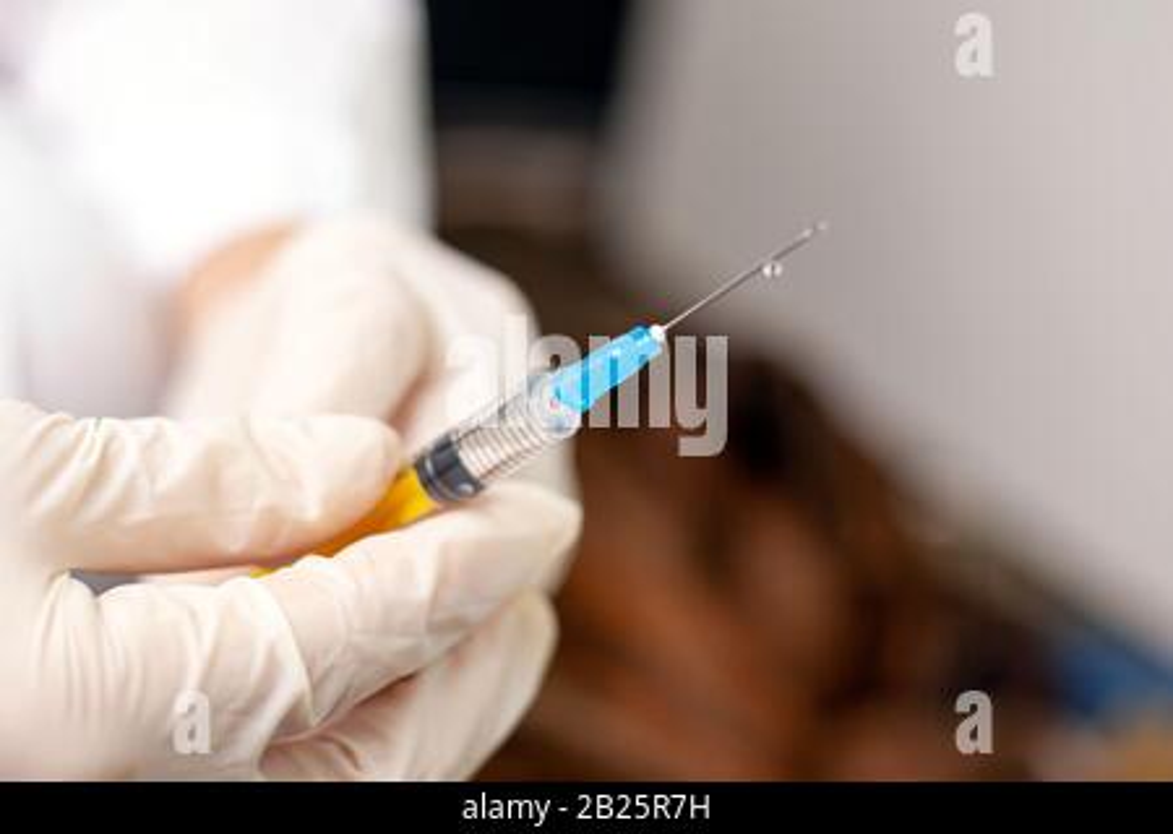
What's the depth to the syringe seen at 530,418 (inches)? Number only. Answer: 12
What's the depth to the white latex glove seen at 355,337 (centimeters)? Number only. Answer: 35
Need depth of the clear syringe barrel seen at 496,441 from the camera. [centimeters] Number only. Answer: 32
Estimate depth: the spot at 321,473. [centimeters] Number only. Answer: 31
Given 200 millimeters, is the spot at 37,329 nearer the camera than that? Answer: no
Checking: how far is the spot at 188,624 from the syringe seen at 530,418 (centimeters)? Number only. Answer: 6
